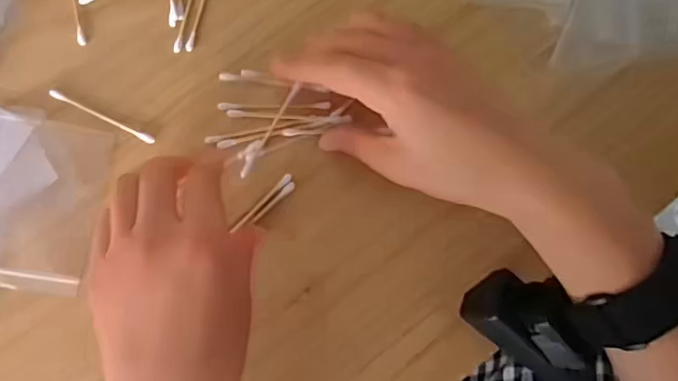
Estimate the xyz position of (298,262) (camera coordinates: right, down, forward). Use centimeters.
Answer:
(-2.8, 4.4, 33.0)

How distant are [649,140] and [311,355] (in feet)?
0.867

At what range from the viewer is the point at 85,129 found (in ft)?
0.985

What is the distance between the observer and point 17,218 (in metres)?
0.285

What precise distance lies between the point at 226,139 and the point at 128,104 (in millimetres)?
65

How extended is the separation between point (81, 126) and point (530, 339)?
274mm

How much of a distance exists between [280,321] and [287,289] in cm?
2.0

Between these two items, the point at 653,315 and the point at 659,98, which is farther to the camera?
the point at 659,98

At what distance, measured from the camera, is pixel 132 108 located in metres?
0.306

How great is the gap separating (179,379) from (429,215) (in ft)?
0.626

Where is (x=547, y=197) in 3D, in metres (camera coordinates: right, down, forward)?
(0.093, 0.002, 0.267)

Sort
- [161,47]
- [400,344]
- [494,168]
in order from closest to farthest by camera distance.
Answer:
1. [494,168]
2. [161,47]
3. [400,344]

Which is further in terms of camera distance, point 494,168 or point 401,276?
point 401,276

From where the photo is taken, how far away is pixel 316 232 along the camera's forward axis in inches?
13.23

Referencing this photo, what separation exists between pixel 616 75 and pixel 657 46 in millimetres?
35

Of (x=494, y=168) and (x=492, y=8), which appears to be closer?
(x=494, y=168)

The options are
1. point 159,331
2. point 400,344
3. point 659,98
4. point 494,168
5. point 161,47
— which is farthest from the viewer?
point 659,98

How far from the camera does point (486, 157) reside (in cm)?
26.9

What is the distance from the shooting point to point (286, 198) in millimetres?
327

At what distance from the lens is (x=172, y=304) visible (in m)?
0.229

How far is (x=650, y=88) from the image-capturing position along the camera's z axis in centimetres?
39.4

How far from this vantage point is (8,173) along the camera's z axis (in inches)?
11.03

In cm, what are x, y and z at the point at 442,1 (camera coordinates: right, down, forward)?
(6.6, -12.7, 35.8)
